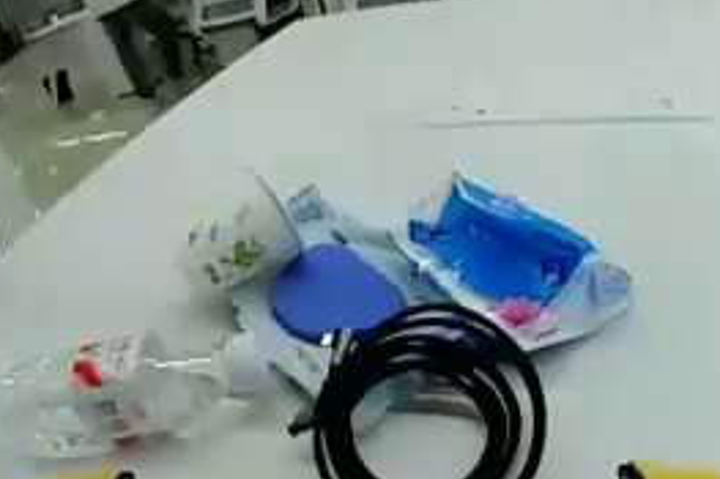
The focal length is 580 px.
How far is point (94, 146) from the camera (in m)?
3.363
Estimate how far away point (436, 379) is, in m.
0.310
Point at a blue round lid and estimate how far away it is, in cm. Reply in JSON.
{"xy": [324, 294], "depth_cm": 38.1}
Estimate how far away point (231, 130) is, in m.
0.728
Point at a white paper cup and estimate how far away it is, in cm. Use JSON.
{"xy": [245, 239], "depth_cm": 38.2}
